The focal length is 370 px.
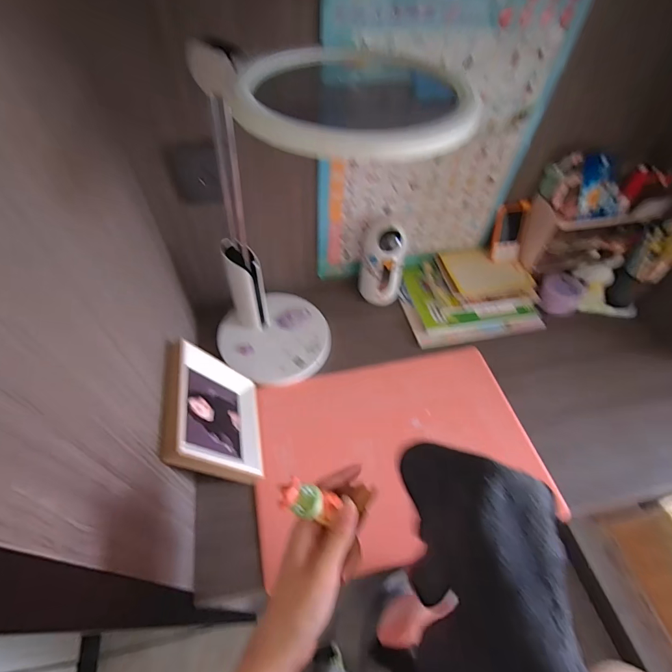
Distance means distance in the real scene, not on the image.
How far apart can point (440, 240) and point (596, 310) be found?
362 millimetres

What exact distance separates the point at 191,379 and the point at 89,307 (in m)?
0.25

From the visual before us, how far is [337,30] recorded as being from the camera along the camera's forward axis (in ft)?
1.56

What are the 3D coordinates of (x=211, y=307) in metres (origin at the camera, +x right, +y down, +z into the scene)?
(-0.266, -0.060, 0.785)

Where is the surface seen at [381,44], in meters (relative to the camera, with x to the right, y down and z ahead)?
(0.062, -0.394, 0.497)

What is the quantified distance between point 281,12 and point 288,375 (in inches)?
20.76

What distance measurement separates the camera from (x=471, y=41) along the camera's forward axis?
51.1cm

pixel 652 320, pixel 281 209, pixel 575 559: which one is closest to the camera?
pixel 281 209

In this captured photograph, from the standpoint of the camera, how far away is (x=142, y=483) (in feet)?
1.28

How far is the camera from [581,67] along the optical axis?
0.69m

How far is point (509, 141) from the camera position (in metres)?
0.65

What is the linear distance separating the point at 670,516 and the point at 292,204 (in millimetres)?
1034

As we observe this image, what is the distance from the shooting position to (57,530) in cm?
24.6

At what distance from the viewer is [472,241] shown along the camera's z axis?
824mm

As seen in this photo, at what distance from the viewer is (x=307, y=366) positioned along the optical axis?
2.284ft

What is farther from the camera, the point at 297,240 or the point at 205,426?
the point at 297,240

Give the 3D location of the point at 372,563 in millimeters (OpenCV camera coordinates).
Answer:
(53, 331, 541)

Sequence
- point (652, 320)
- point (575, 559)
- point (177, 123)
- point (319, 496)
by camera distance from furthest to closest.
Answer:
point (575, 559)
point (652, 320)
point (177, 123)
point (319, 496)

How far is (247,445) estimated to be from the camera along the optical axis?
1.931 ft

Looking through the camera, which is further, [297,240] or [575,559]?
[575,559]

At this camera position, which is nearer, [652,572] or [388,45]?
[388,45]

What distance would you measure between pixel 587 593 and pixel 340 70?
143.9cm

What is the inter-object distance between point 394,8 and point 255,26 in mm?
179
